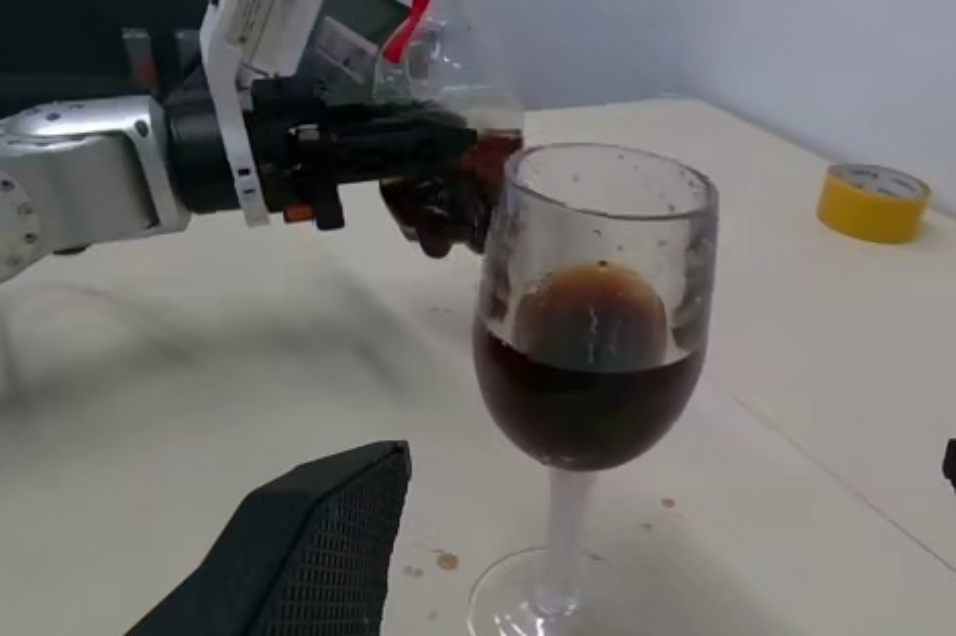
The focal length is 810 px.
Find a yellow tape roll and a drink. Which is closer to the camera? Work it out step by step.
Yellow tape roll: pixel (873, 204), depth ≈ 64.9 cm
Drink: pixel (581, 390), depth ≈ 22.7 cm
Comparison: 22.7 < 64.9
Closer: drink
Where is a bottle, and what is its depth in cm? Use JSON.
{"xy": [441, 62], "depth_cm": 37.4}
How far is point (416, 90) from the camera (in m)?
0.375
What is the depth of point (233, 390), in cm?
39.3
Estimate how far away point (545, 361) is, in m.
0.225
